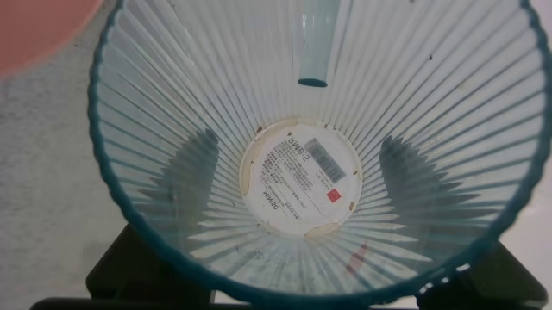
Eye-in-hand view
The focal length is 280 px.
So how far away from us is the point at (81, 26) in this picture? 12.4 cm
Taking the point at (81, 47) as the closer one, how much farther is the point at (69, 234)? 9.8 cm
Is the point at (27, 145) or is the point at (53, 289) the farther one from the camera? The point at (53, 289)
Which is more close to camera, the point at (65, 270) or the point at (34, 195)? The point at (34, 195)
